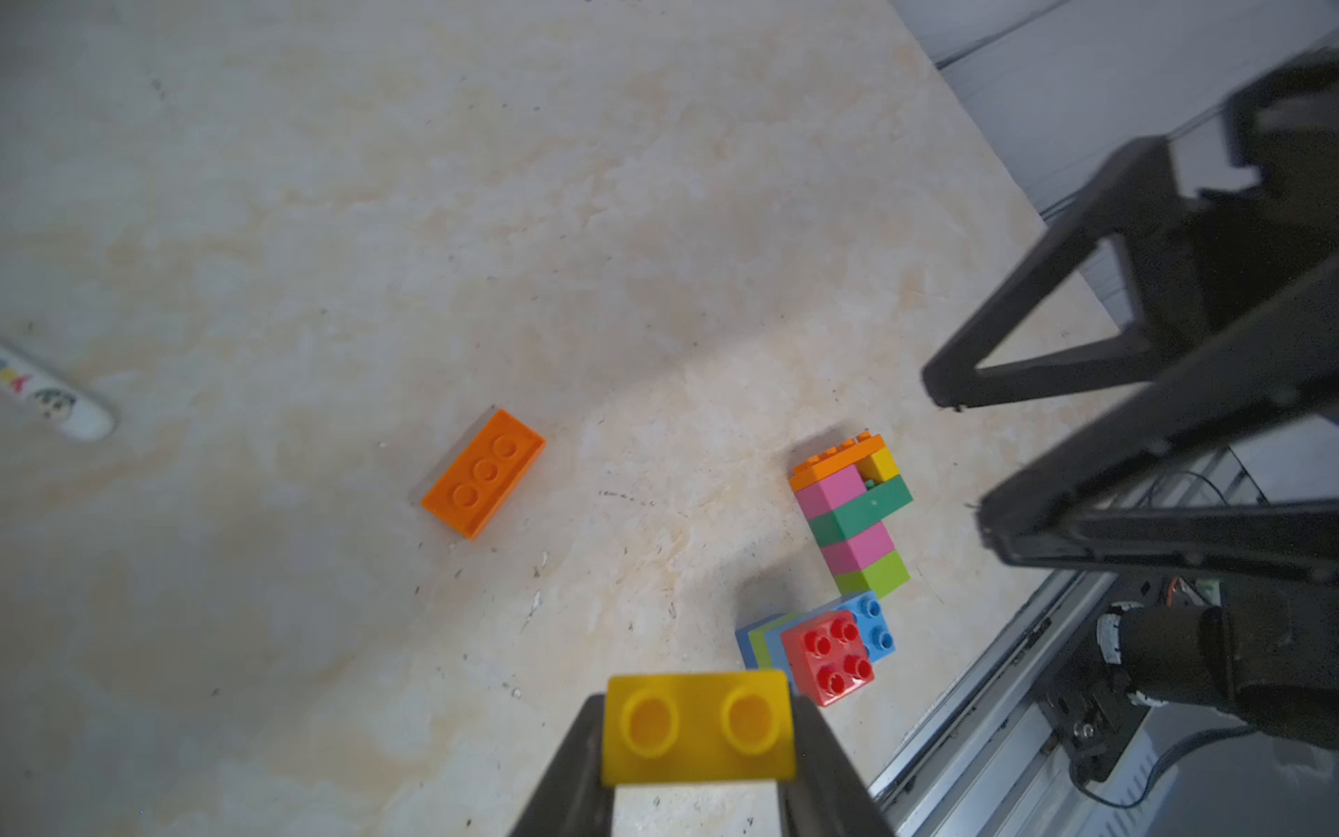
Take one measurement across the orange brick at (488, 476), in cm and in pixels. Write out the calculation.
Actual size ≈ 3.2 cm
Opposite edges: (461, 455), (510, 493)
Size in pixels = √((510 − 461)² + (493 − 455)²) = 62 px
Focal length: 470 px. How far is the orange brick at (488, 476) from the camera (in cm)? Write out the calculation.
Depth = focal length × actual size / size in pixels = 470 × 3.2 / 62 = 24.3 cm
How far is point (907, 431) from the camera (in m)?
0.37
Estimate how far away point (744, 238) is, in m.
0.37
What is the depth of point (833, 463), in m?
0.30
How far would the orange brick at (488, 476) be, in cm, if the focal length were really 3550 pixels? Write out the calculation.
Depth = focal length × actual size / size in pixels = 3550 × 3.2 / 62 = 183.2 cm
